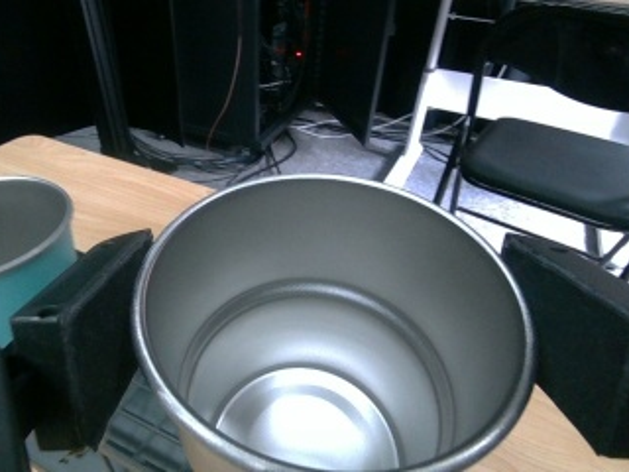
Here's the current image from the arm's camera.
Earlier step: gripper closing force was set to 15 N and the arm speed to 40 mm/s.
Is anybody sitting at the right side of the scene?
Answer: No, nobody is.
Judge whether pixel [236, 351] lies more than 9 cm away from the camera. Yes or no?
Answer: yes
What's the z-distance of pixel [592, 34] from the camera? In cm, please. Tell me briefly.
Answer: It's 78.7 cm away.
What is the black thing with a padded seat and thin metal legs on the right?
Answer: It's a folding chair.
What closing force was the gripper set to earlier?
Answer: The gripper's closing force was set to 15 N.
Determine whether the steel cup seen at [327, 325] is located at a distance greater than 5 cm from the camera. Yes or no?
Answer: yes
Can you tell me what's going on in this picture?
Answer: A black gripper is around a shiny metal cup above a wooden table, with a teal cup to the left and a black chair, cables and dark equipment in the background.
